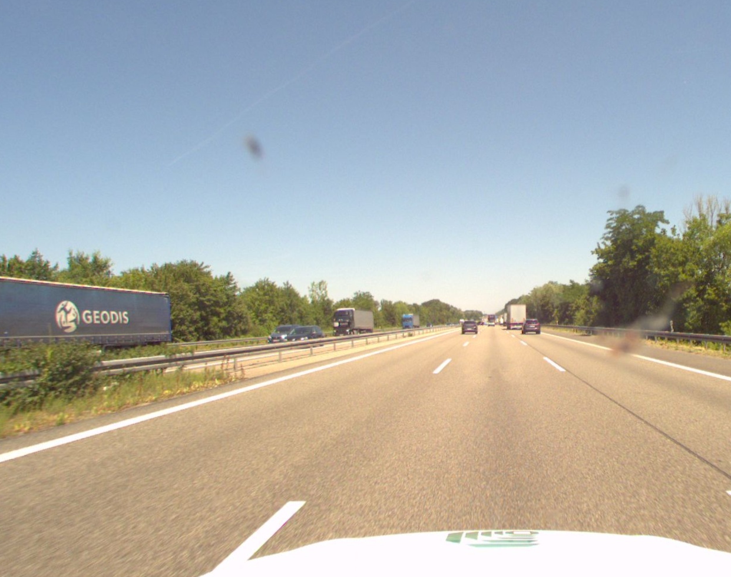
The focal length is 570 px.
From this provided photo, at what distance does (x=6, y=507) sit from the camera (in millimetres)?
5440

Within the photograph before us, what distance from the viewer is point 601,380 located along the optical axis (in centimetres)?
1300

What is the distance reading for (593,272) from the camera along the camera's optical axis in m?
60.8

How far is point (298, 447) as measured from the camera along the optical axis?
719 cm

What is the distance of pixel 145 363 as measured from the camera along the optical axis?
1479 centimetres

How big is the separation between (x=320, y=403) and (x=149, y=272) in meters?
53.6

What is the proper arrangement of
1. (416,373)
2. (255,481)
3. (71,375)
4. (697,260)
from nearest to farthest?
1. (255,481)
2. (71,375)
3. (416,373)
4. (697,260)

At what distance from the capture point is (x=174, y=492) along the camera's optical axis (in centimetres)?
552

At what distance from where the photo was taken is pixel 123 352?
47.9 feet

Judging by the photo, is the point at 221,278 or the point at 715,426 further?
the point at 221,278

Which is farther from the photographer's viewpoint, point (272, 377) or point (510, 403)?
point (272, 377)

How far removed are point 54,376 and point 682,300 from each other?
115 feet

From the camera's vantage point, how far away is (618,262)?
47.1m

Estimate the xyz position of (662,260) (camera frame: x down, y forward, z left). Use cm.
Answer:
(-221, 4043, -2290)

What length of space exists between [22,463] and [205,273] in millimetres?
56239

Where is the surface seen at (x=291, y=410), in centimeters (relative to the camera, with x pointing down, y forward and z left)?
(209, 1029, 117)

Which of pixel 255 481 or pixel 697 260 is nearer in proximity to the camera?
pixel 255 481

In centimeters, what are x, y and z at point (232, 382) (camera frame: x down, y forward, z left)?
(241, 1570, 321)

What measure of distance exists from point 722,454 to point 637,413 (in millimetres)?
2805

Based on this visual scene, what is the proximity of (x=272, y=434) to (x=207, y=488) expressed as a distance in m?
2.52

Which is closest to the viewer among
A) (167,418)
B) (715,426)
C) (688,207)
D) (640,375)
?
(715,426)

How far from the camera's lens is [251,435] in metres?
8.13

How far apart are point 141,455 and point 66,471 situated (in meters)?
0.74
